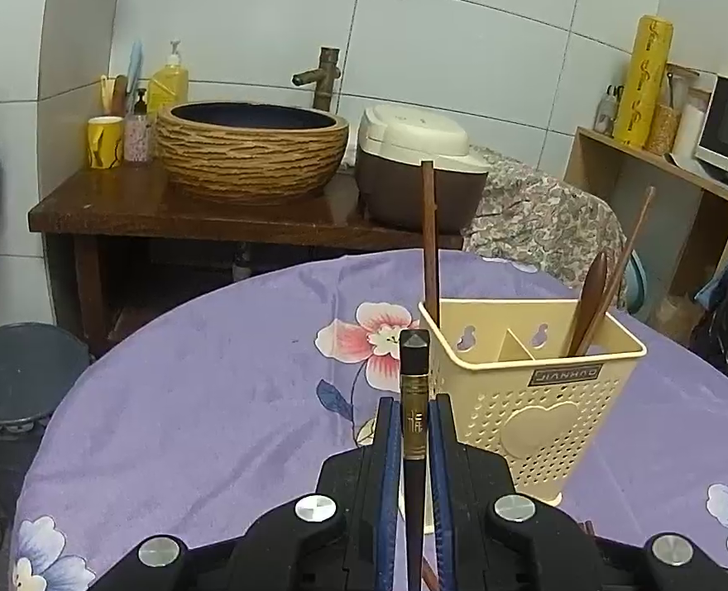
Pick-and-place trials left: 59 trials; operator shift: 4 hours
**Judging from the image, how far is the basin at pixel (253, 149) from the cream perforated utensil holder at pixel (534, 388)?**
approximately 25.9 inches

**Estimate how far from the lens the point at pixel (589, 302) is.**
approximately 13.1 inches

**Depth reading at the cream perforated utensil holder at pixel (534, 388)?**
approximately 10.9 inches

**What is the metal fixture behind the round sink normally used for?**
Running water into the sink

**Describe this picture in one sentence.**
A gripper holds a slim black stick with a gold band over a table with a purple floral cloth, with a cream utensil holder on it and a round textured sink on a wooden counter behind.

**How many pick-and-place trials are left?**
There are 59 trials left.

